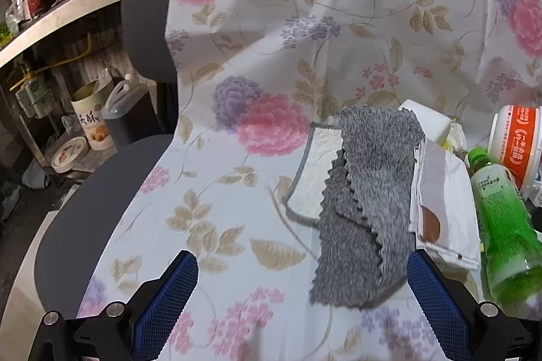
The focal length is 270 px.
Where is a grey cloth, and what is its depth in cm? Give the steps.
Location: (364, 206)
Edge pixels: (320, 202), (409, 213)
Span in pixels = sqrt((409 - 320)**2 + (213 - 202)**2) = 90 px
True span ~ 8.0 cm
Depth = focal length * true span / span in pixels = 270 * 8.0 / 90 = 24.0 cm
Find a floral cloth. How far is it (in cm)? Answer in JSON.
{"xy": [300, 16], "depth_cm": 28.0}
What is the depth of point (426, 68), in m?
0.308
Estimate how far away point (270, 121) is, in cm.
37.7
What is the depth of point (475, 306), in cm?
6.6
